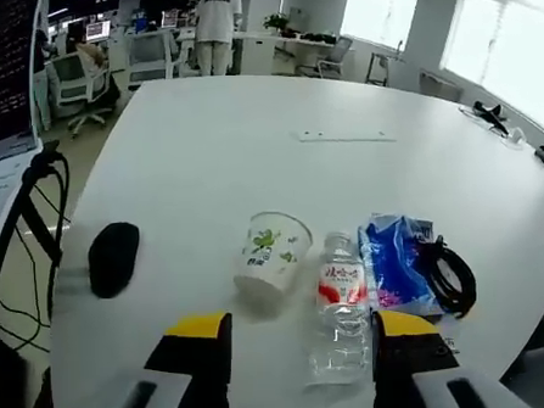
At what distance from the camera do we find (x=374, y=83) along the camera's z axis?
2956 millimetres

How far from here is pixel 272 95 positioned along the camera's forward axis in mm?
781

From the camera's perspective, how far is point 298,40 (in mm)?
2926

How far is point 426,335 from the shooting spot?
75mm

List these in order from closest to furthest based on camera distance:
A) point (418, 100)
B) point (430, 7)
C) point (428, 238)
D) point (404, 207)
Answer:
point (428, 238) → point (404, 207) → point (418, 100) → point (430, 7)

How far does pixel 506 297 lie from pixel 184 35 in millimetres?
3284

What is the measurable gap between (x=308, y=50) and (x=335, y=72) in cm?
87.1

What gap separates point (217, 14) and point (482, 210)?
2.691 m

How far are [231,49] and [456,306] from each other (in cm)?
324.3

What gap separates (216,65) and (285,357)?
9.412 feet

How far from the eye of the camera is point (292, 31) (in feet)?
9.994

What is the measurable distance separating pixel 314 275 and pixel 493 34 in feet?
9.952

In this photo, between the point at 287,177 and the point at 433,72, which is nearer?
the point at 287,177

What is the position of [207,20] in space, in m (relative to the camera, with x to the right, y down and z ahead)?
(-0.711, -1.826, 2.045)

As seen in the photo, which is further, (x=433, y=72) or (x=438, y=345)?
(x=433, y=72)

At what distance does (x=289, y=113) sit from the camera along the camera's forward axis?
67.3 centimetres

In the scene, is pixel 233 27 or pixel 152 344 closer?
pixel 152 344

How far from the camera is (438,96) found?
6.350 feet

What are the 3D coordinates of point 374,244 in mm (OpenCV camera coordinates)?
(129, 52, 306)

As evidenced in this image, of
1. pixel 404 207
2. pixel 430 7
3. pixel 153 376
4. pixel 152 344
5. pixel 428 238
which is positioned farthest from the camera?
pixel 430 7

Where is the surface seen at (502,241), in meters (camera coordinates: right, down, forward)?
(0.449, 0.078, 0.351)

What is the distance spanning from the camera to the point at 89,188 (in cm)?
37.6

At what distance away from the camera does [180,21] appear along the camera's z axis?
241.8 centimetres
